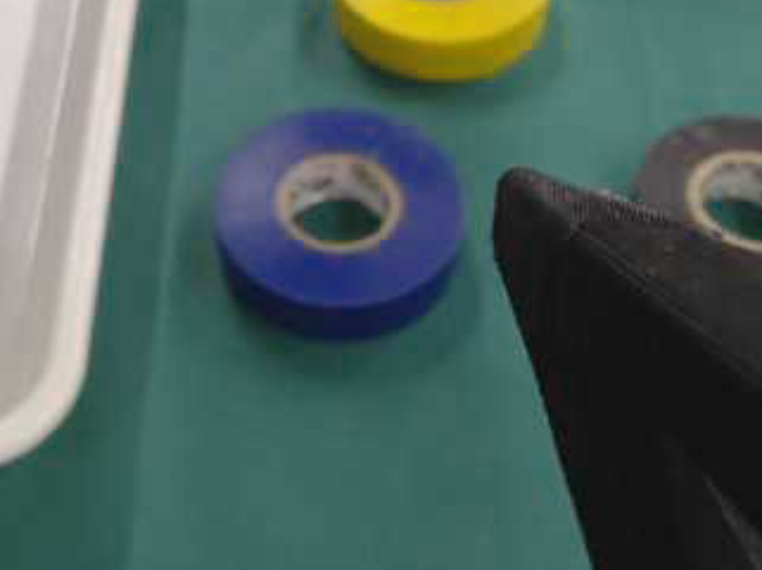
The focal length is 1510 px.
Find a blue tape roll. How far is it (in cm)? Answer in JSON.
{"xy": [362, 288], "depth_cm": 43.1}
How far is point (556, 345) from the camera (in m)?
0.146
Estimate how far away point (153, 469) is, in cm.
41.7
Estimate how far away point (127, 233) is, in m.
0.469
